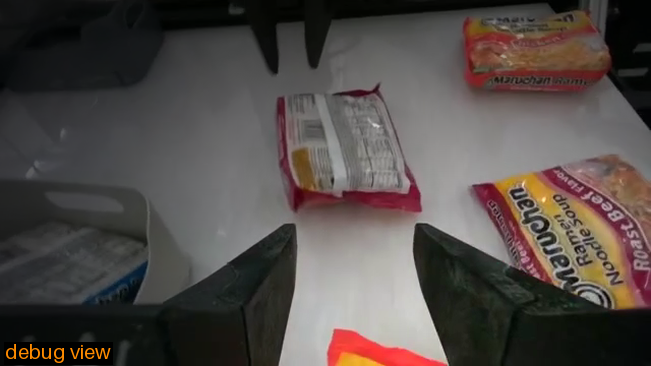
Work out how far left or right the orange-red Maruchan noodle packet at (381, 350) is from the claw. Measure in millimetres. right by 21
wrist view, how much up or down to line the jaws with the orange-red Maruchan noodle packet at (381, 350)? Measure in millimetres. down by 102
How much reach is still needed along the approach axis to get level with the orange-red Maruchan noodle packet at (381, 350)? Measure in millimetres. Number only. 53
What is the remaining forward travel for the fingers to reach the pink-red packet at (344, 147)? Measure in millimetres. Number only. 165
